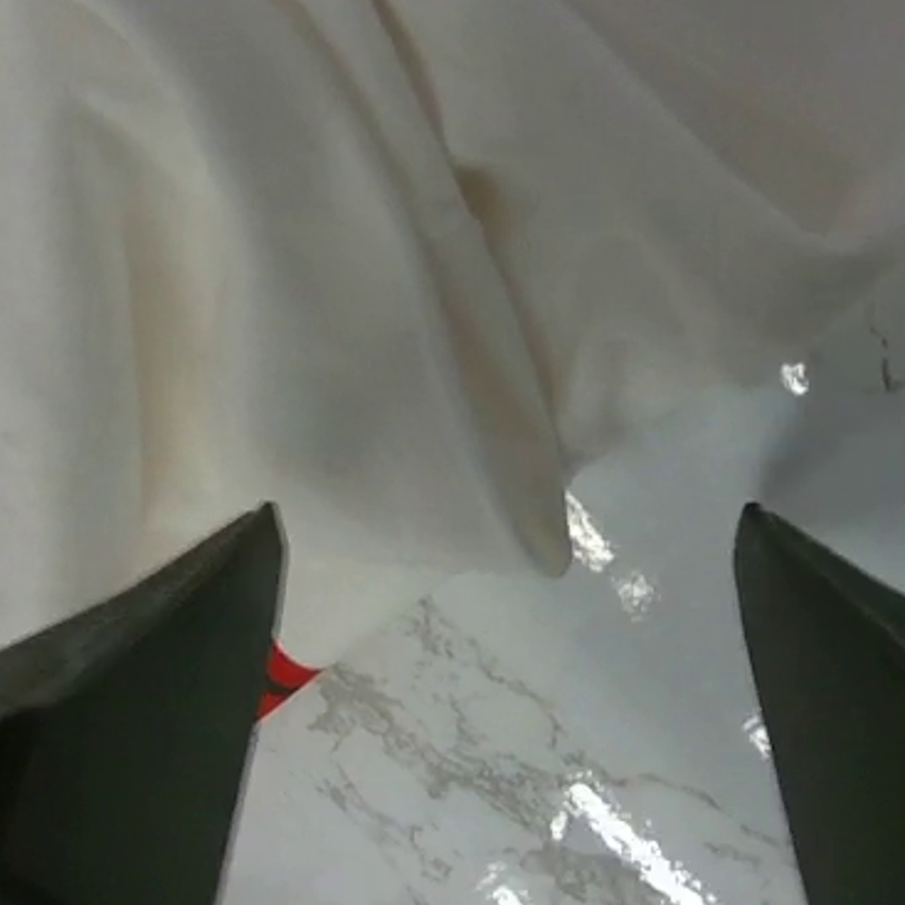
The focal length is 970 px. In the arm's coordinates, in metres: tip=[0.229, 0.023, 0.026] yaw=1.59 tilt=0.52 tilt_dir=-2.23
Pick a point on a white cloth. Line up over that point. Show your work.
White cloth: at (329, 161)
Spot straight below the gripper: (547, 474)
Offset right in the image ≈ -0.026 m
Offset up in the image ≈ 0.055 m
Image right, in the arm's axes = (cos(yaw), sin(yaw)) = (cos(1.59), sin(1.59)) = (-0.019, 1.000)
Image up, in the arm's axes = (-sin(yaw), cos(yaw)) = (-1.000, -0.019)
Move = offset right · image right + offset up · image up = -0.026 · (-0.019, 1.000) + 0.055 · (-1.000, -0.019) = (-0.055, -0.027) m
Goal = tip + move = (0.229, 0.023) + (-0.055, -0.027) = (0.174, -0.004) m
Distance to move = √((-0.055)² + (-0.027)²) = 0.061 m
Lined up before moving (within 0.02 m)? 0.061 ≥ 0.02, so no
